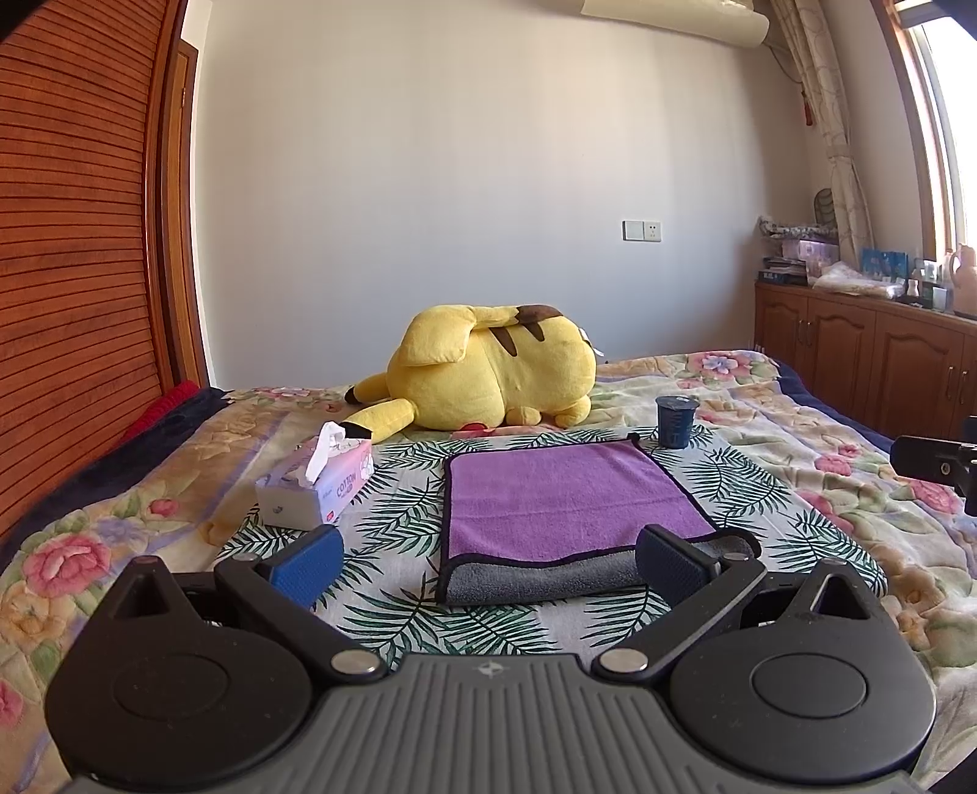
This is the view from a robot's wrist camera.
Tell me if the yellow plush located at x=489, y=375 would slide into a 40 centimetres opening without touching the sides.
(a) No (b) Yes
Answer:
(b) Yes
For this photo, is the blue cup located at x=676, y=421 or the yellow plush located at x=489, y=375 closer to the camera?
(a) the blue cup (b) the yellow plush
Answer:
(a) the blue cup
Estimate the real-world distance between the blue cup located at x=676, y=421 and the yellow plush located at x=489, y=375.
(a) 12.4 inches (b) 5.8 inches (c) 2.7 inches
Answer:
(a) 12.4 inches
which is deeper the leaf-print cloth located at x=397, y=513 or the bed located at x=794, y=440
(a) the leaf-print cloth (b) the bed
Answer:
(b) the bed
